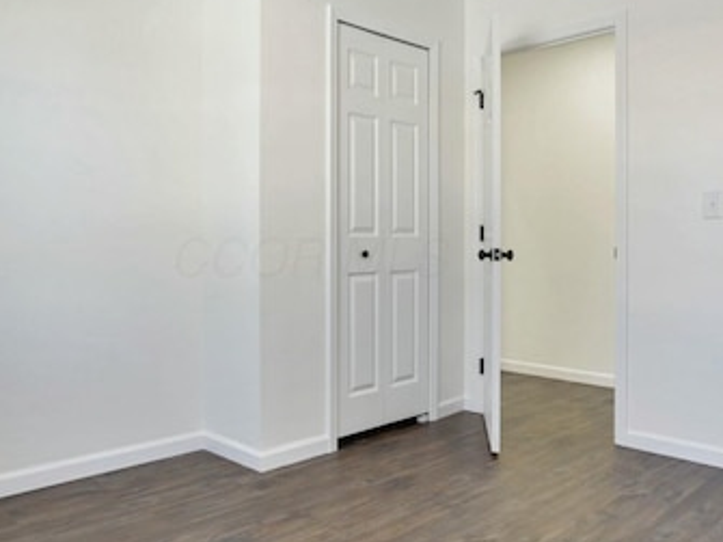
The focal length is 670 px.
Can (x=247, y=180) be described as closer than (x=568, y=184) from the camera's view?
Yes

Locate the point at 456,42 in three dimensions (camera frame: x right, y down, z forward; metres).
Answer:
(0.54, -1.33, 3.91)

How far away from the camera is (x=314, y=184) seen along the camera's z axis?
122 inches

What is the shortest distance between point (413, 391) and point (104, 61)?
225 cm

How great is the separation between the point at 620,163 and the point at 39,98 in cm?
266

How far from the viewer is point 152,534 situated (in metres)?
2.25

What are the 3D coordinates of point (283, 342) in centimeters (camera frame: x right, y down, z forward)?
(-36, 32, 299)

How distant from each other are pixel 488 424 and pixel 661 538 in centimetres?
98

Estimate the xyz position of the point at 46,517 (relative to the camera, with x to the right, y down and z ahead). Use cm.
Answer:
(-114, 89, 236)

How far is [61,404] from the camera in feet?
8.82

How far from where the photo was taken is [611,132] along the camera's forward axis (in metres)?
4.79

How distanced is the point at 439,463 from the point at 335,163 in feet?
4.79

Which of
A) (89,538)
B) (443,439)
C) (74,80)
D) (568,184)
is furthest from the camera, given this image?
(568,184)

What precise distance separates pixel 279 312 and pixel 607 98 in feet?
10.2

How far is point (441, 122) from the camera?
12.4ft

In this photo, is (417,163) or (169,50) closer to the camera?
(169,50)

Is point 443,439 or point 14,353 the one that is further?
point 443,439

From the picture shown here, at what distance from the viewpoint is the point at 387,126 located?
3441 millimetres

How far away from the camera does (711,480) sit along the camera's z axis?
2935mm

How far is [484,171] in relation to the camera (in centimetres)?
381

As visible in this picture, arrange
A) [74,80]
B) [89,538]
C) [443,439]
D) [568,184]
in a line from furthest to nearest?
1. [568,184]
2. [443,439]
3. [74,80]
4. [89,538]

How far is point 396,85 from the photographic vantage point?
3485 mm

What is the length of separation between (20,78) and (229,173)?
37.0 inches
